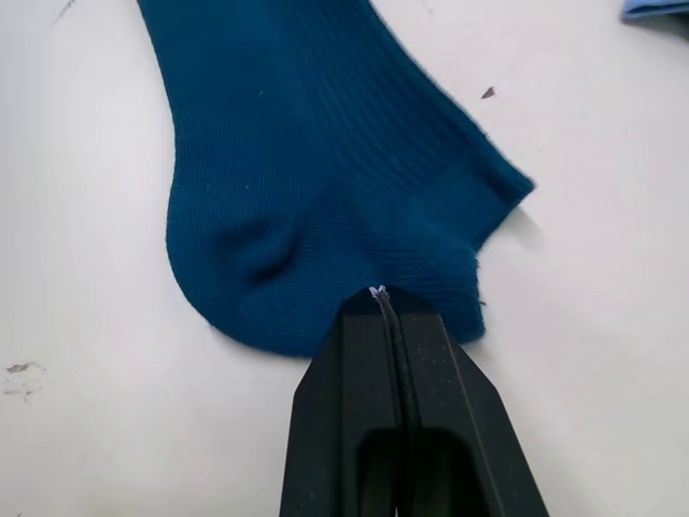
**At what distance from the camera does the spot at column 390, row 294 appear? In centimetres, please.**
The spot at column 390, row 294 sits about 9.3 centimetres away.

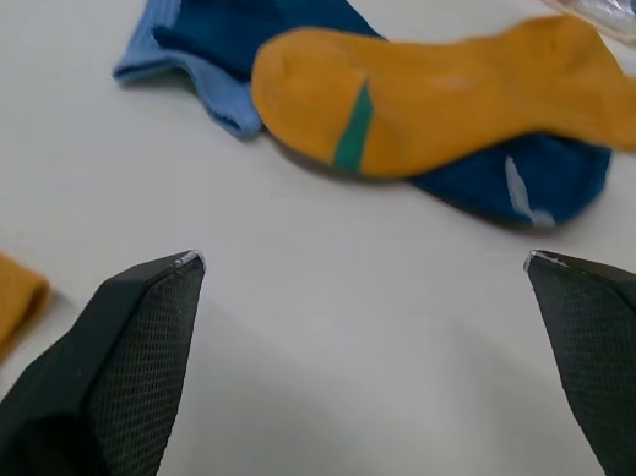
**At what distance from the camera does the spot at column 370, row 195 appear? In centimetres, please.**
The spot at column 370, row 195 sits about 17.4 centimetres away.

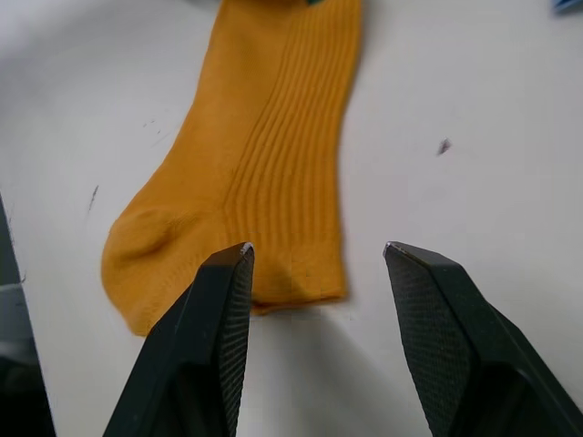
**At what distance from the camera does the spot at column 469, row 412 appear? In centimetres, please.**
The spot at column 469, row 412 sits about 6.1 centimetres away.

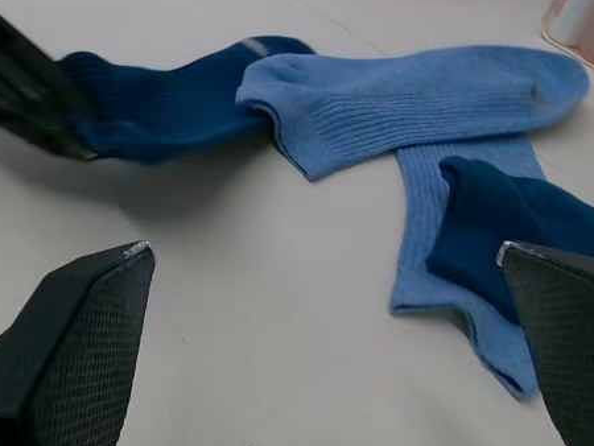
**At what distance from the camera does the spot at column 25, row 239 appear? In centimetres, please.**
The spot at column 25, row 239 sits about 20.2 centimetres away.

